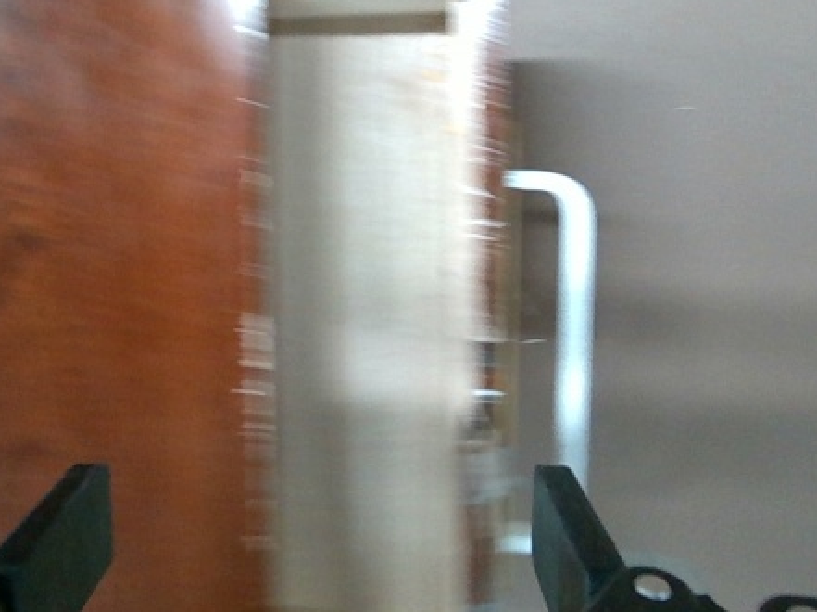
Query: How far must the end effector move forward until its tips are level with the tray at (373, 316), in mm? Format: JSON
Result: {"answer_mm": 142}
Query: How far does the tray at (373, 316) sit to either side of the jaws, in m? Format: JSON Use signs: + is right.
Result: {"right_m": 0.012}
